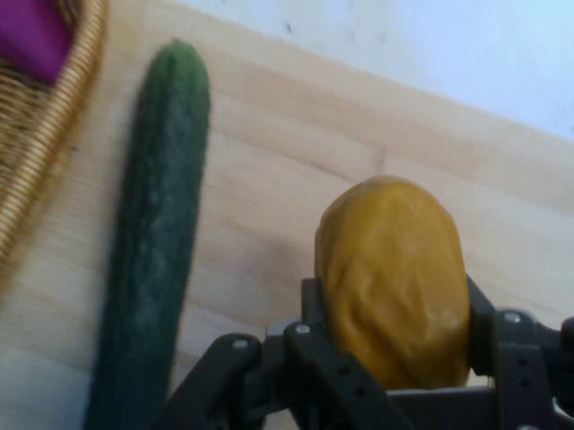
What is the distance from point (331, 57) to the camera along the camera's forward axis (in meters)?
0.35

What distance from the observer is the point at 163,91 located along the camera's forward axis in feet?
0.96

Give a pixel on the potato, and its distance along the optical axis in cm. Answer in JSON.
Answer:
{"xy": [394, 278], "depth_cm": 15.2}

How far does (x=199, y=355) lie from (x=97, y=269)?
0.07 m

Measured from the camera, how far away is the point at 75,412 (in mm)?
277

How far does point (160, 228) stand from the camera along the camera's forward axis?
0.27 metres

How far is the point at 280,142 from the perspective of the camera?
1.076ft

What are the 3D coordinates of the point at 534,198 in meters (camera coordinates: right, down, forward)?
(0.151, -0.010, 0.335)

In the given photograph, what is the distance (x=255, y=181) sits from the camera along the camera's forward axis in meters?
0.32

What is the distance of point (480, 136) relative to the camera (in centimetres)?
34.3

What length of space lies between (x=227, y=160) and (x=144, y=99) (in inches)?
2.25

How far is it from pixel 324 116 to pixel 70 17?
0.498 ft

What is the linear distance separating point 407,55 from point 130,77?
0.17m

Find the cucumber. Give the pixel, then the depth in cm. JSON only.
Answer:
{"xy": [157, 241], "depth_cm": 26.7}

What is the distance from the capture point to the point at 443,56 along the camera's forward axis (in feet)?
1.17

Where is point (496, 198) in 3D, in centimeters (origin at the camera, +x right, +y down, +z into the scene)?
(12.7, -1.0, 33.3)
